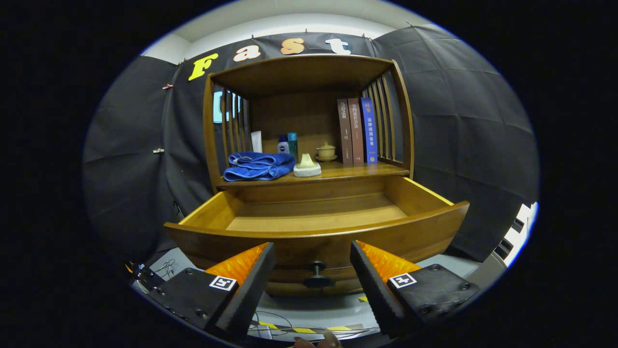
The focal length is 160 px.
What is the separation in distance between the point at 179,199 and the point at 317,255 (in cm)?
139.3

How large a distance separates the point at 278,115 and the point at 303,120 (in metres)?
0.115

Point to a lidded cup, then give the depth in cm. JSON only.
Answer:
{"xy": [327, 150], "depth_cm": 59.9}

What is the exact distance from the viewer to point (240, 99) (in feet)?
1.737

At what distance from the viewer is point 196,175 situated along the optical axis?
1.020 meters

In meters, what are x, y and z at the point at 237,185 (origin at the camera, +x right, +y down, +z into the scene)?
(-0.191, 0.016, 0.373)

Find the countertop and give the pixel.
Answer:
[338, 172]

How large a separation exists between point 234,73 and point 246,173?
0.349 meters

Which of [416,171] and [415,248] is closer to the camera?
[415,248]

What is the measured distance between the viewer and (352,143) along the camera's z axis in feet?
1.739

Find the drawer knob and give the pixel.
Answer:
[317, 276]

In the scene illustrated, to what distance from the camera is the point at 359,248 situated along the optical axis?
0.118m

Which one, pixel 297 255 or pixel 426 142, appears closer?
pixel 297 255

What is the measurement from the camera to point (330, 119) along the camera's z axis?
25.89 inches

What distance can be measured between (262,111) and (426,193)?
71.4cm

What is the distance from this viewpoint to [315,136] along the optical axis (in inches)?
26.75

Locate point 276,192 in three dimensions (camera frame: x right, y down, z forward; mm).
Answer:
(-112, 42, 485)

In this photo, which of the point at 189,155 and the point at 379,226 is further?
the point at 189,155

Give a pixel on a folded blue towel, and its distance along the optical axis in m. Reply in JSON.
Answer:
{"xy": [259, 166], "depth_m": 0.414}

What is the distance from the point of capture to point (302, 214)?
0.424 meters

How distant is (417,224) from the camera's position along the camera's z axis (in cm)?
15.8
